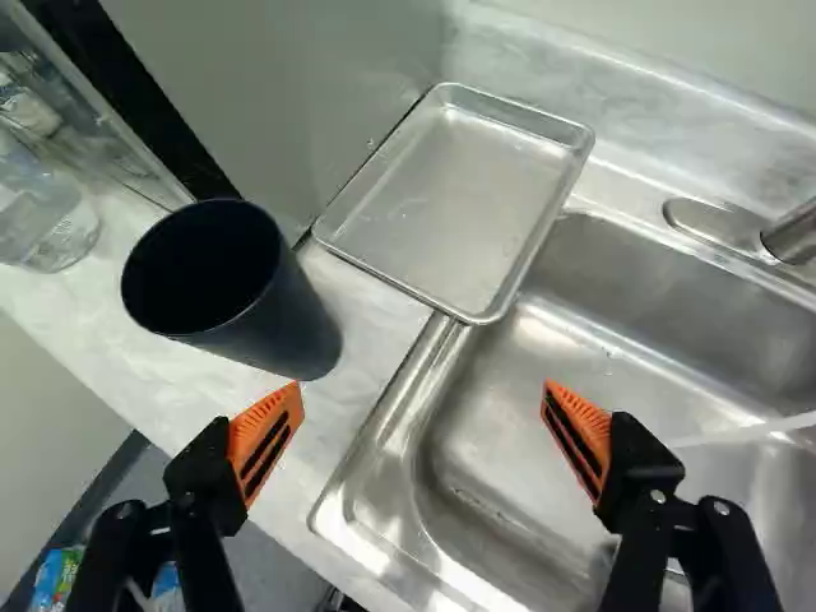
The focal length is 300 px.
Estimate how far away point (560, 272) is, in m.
0.445
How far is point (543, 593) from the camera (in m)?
0.260
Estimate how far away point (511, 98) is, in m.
0.411
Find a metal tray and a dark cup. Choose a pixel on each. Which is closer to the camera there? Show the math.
Metal tray: pixel (449, 211), depth ≈ 36.5 cm
Dark cup: pixel (213, 281), depth ≈ 20.7 cm
Depths: 20.7 < 36.5
Closer: dark cup
